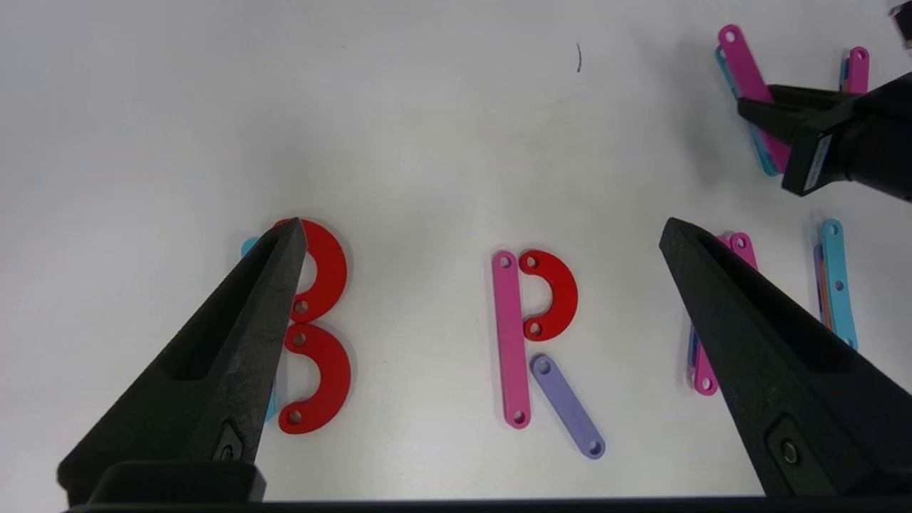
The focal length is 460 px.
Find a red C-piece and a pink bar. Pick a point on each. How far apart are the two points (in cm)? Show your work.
Red C-piece: pixel (546, 325), depth ≈ 34.9 cm
Pink bar: pixel (504, 269), depth ≈ 34.8 cm
Difference in the image plane ≈ 5.3 cm
Depth difference = 34.9 - 34.8 = 0.1 cm
Distance = sqrt(difference in the image plane^2 + depth difference^2) = sqrt(5.3^2 + 0.1^2) = 5.3 cm
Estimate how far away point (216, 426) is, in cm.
7.4
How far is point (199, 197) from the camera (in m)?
0.319
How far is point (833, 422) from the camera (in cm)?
6.8
